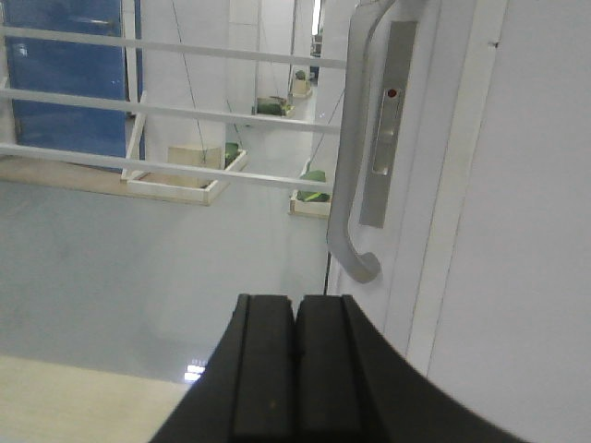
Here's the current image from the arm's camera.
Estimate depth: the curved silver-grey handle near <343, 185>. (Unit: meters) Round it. The depth is 0.46 m.
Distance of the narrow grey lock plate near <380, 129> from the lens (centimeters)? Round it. That's 48 cm.
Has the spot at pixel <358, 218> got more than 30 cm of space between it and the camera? yes
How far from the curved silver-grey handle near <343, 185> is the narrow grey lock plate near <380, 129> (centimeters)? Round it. Just about 7 cm.
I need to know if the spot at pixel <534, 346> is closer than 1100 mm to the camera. yes
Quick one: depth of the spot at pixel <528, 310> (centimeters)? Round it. I'd say 55 cm.
